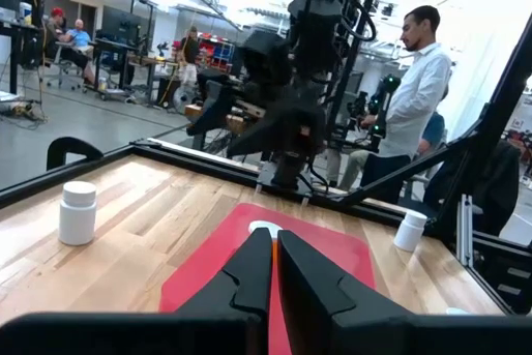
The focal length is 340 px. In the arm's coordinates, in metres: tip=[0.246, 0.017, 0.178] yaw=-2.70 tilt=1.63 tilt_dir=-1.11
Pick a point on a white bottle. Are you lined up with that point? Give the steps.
White bottle: pixel (80, 191)
Going straight down, the gripper lands: below the image
Error right in the image ≈ -0.186 m
Error up in the image ≈ 0.273 m
Image right, in the arm's axes = (cos(yaw), sin(yaw)) = (cos(-2.70), sin(-2.70)) = (-0.904, -0.427)
Image up, in the arm's axes = (-sin(yaw), cos(yaw)) = (0.427, -0.904)
Move = error right × image right + error up × image up = -0.186 × (-0.904, -0.427) + 0.273 × (0.427, -0.904) = (0.285, -0.167) m
New position = tip + move = (0.246, 0.017) + (0.285, -0.167) = (0.531, -0.150) m
Distance to move = √(0.285² + (-0.167)²) = 0.330 m
Lined up (within 0.02 m)? 0.330 ≥ 0.02, so no
